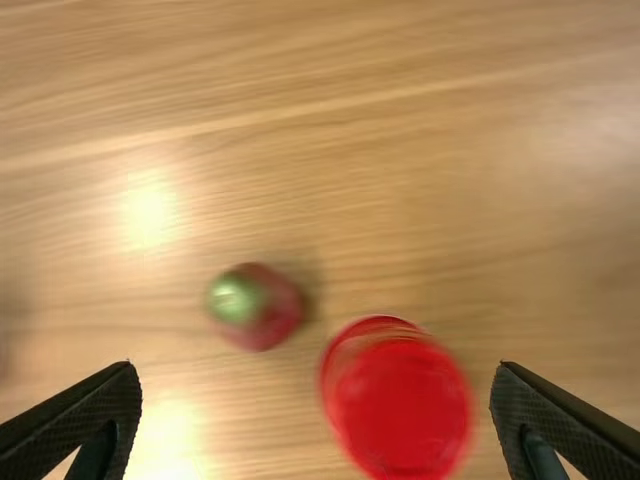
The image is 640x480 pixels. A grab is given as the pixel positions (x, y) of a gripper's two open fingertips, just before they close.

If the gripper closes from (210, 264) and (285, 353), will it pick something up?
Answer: Yes

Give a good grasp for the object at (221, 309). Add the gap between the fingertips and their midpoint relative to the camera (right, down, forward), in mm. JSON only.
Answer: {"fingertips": [[188, 319], [313, 293]], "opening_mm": 83, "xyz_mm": [-40, 42, 249]}

